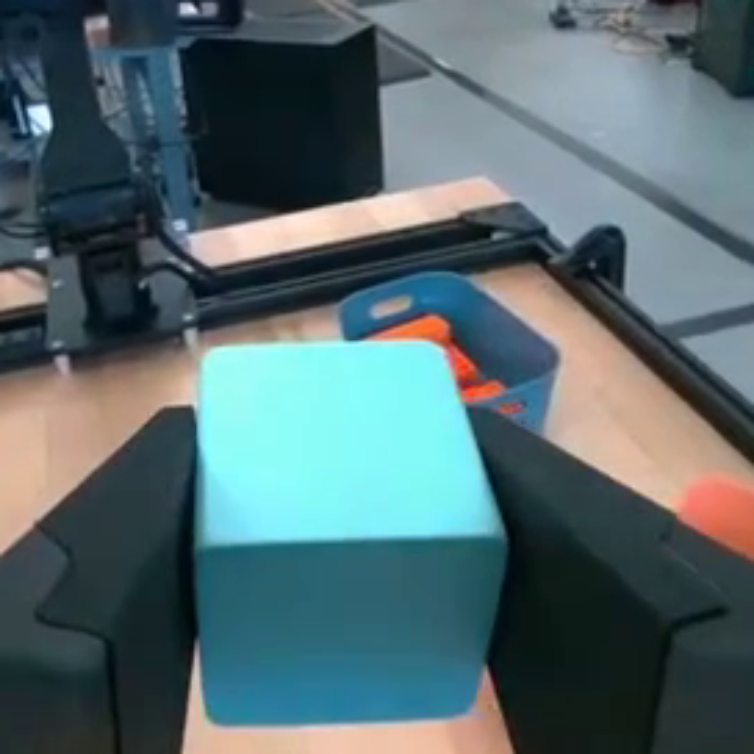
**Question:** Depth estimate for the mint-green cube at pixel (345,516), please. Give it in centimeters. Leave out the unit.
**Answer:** 8.4

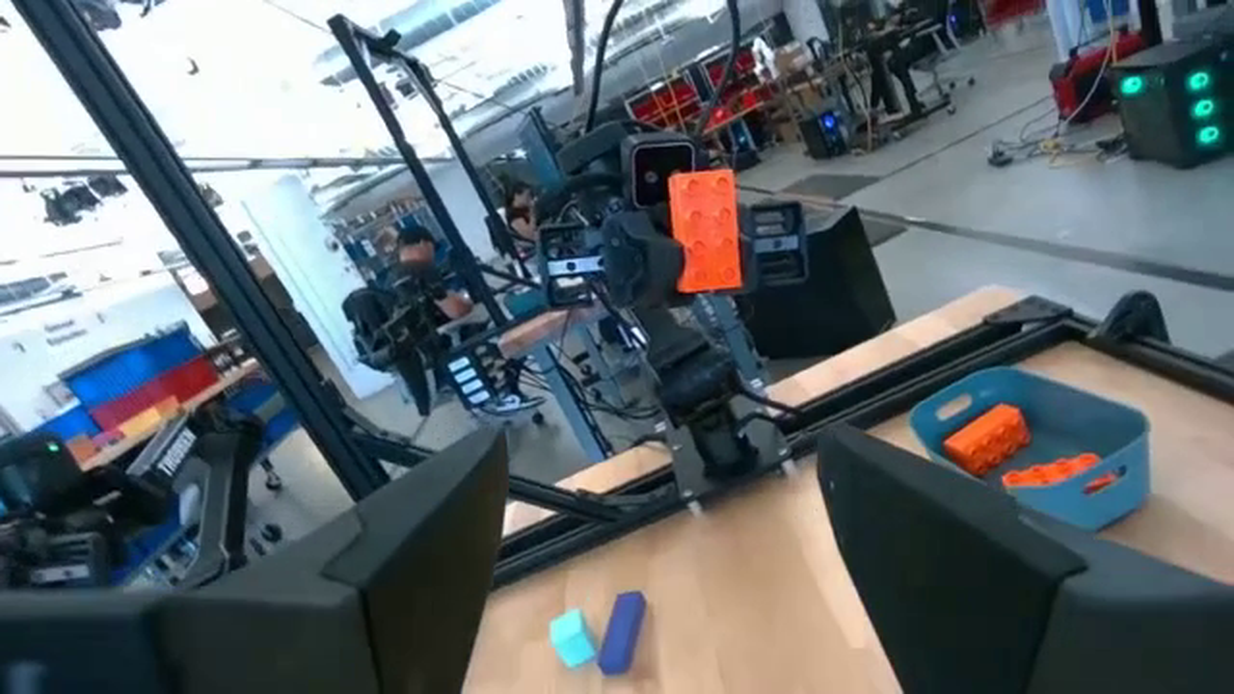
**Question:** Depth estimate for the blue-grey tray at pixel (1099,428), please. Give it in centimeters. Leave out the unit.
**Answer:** 44.9

